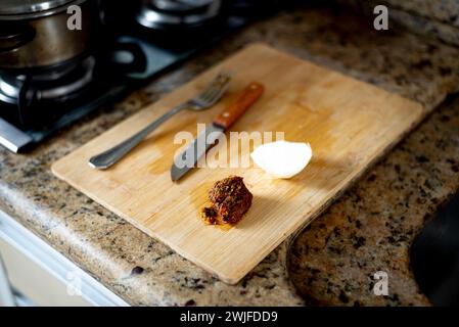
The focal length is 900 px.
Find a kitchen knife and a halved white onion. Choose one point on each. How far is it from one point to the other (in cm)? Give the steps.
Kitchen knife: at (215, 131), depth ≈ 91.0 cm
Halved white onion: at (282, 157), depth ≈ 85.6 cm
Offset across the image ≈ 7.0 cm
Depth offset = 91.0 - 85.6 = 5.4 cm
Straight-line distance = √(offset across the image² + depth offset²) = √(7.0² + 5.4²) = 8.8 cm
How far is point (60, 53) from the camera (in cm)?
90.0
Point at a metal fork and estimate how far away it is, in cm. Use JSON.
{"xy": [139, 136], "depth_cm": 89.9}
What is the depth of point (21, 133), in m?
0.908
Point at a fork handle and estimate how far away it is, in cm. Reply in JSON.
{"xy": [129, 142], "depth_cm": 89.2}
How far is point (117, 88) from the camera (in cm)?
98.1
